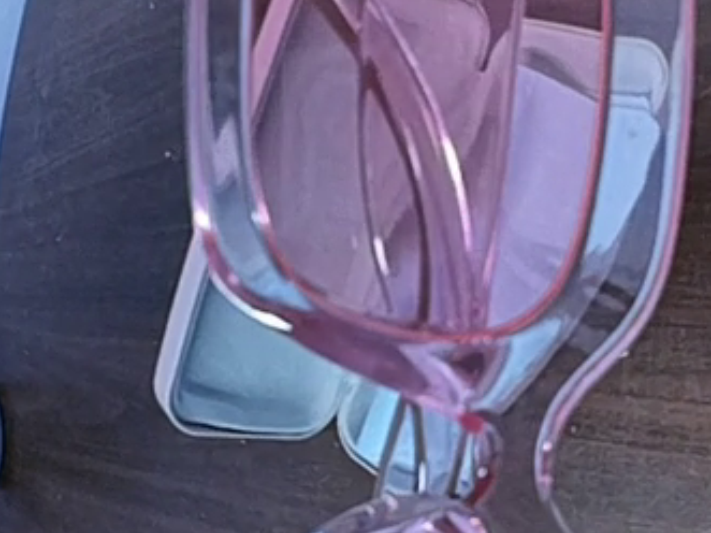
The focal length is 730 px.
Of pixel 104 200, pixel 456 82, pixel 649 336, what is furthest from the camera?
pixel 104 200

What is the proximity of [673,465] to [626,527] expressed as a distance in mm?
25

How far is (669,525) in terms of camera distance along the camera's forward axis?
0.192m

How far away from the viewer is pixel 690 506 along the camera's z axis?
189 mm

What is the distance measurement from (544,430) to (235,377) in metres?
0.103

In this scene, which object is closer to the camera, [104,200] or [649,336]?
[649,336]

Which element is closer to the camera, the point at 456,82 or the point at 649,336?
the point at 456,82

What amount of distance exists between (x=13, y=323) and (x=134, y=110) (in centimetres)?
19.7

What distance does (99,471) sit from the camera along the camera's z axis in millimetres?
397

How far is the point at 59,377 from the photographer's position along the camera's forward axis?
0.440 metres

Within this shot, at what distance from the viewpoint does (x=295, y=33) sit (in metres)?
0.065

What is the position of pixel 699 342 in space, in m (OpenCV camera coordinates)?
(0.099, 0.022, 0.195)

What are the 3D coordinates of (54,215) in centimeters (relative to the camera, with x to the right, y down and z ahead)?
(-20.5, -3.5, 46.9)

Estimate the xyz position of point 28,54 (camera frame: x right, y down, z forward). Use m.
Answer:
(-0.275, -0.176, 0.554)

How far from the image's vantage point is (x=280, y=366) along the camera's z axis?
0.251 meters

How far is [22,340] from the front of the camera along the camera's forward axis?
0.485 metres

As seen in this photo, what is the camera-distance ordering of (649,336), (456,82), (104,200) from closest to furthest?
(456,82) → (649,336) → (104,200)

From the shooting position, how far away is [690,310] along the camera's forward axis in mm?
198

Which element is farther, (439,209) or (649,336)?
(649,336)

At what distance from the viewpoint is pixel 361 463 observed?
25.3 centimetres

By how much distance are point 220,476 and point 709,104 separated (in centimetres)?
25.7

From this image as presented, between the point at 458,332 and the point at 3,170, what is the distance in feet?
1.885

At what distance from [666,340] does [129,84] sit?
1.138 feet
